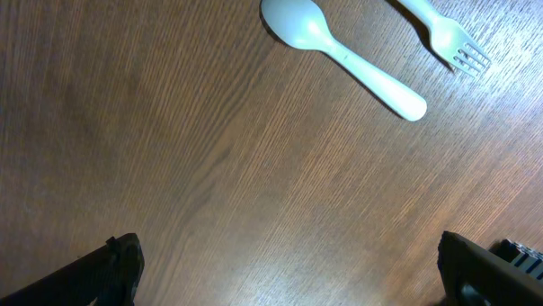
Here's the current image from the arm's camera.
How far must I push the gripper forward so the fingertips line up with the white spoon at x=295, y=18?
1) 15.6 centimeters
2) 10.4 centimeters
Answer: 1
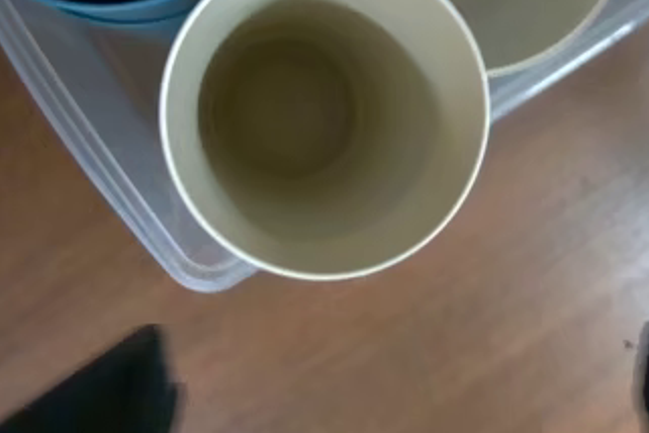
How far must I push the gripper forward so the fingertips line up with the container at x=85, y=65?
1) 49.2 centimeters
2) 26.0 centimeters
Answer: 2
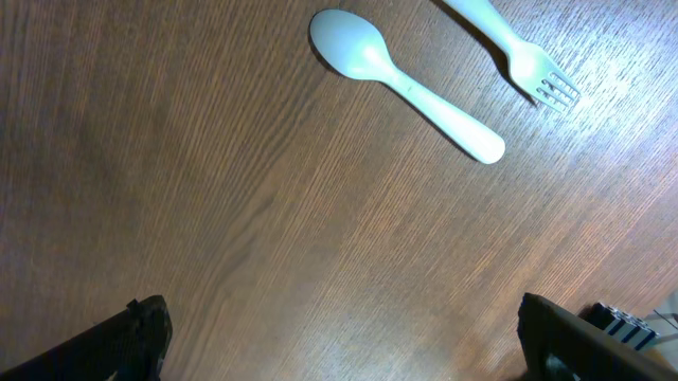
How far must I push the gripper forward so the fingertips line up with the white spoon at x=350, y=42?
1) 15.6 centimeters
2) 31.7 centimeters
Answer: 1
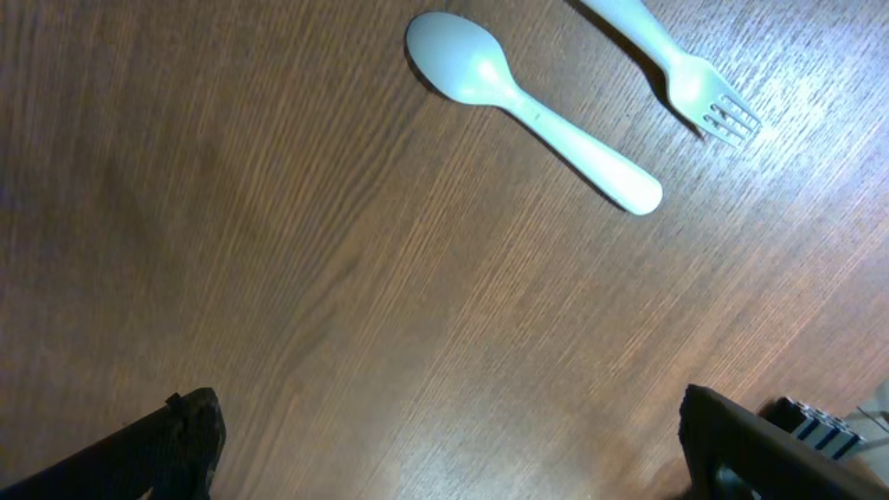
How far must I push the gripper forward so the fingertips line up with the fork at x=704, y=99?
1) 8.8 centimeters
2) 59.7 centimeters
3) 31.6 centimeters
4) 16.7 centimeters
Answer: 4
